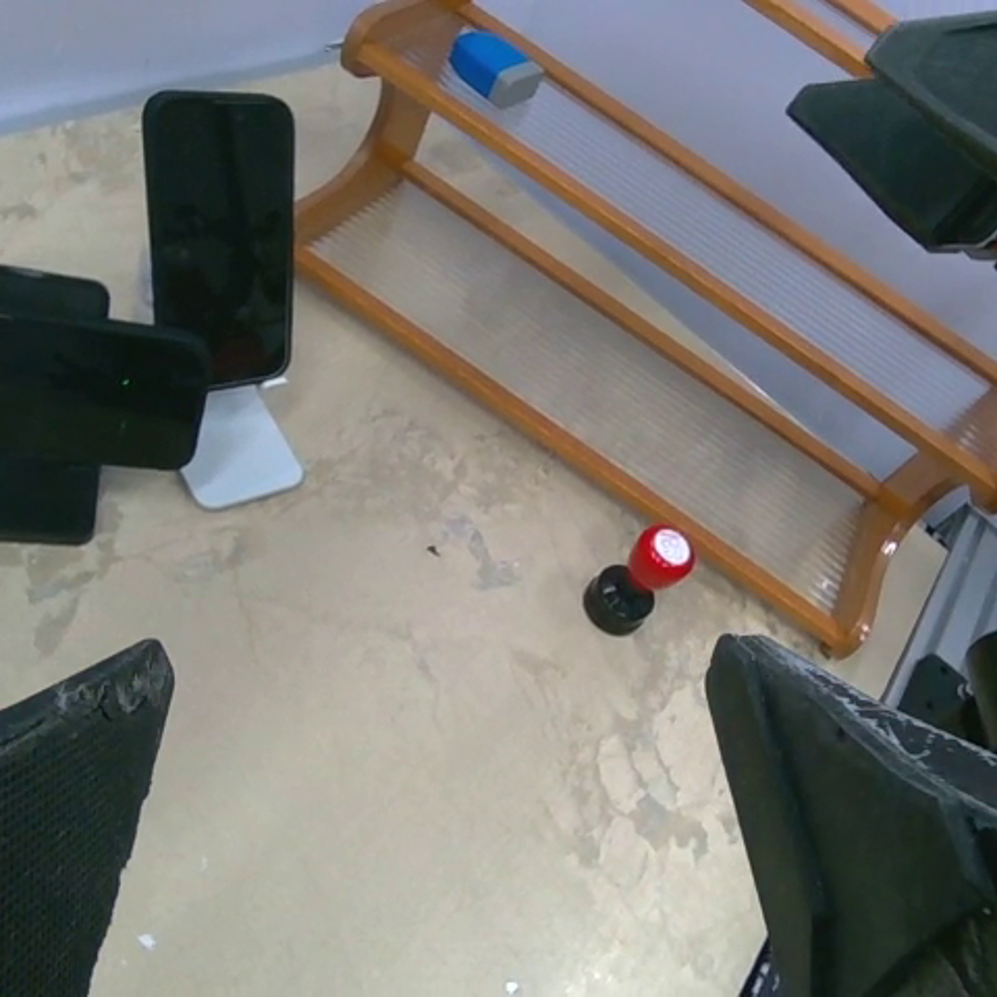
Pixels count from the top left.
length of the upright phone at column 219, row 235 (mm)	149
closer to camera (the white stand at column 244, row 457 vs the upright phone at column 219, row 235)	upright phone
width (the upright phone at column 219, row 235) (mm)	72
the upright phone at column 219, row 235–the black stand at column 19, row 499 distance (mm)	167
